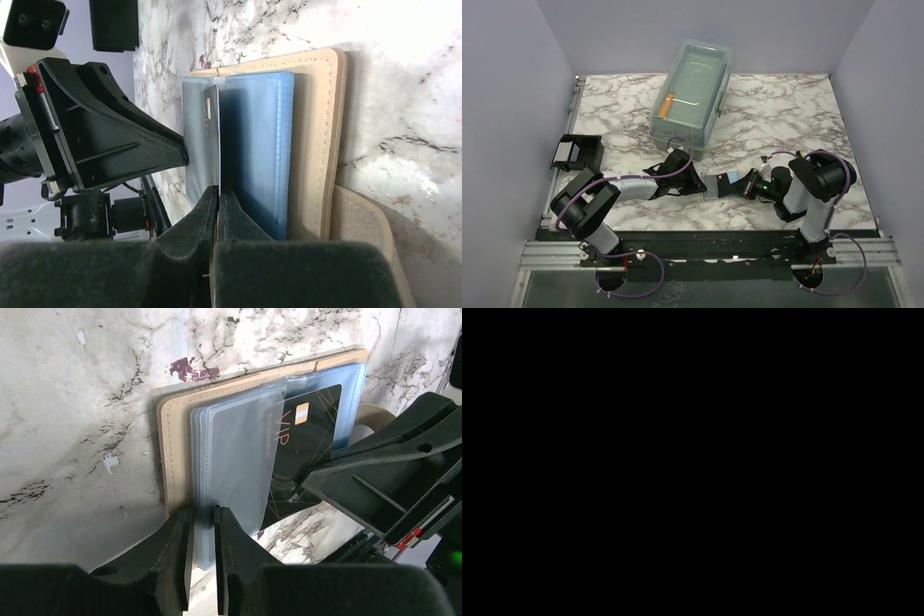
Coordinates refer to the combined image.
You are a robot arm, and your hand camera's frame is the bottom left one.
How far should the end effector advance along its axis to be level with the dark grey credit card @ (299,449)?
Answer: 1.6 in
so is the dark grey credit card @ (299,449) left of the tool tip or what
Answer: No
